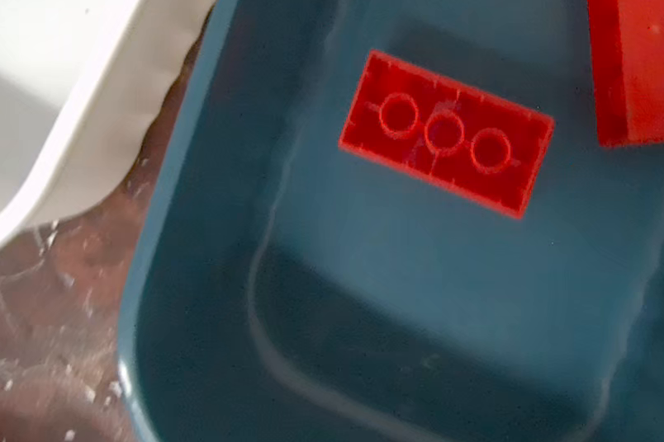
Should the camera pan left to bring the small red plastic brick at (x=467, y=141) to the centre of the shot?
no

Pushing the red lego at (x=638, y=0) away from the small red plastic brick at (x=467, y=141): left or right, camera view?
right

Which of the small red plastic brick at (x=467, y=141) or the red lego at (x=638, y=0) would a wiper moving upward from the image's bottom border reach sooner?
the small red plastic brick

